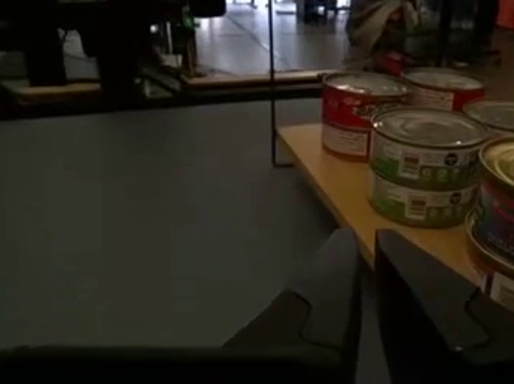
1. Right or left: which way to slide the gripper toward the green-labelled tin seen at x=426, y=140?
right
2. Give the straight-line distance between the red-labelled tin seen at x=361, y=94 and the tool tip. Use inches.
13.2 inches
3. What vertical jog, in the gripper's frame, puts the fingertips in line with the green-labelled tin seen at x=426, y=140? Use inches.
down: 1.7 inches
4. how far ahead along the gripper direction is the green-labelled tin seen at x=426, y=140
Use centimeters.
21.7 centimeters
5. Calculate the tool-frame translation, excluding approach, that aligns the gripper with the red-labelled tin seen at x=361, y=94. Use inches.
right: 1.1 inches and down: 1.4 inches
